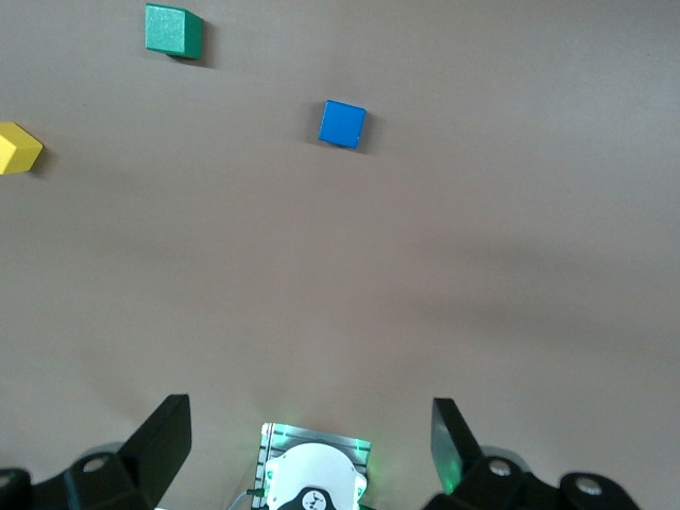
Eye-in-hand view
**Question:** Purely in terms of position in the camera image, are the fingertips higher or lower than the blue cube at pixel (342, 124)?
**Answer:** lower

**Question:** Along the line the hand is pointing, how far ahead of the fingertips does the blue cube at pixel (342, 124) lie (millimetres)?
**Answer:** 371 millimetres

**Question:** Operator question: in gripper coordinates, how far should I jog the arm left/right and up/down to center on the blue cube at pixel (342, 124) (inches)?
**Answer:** 0.6 inches right and 7.2 inches up

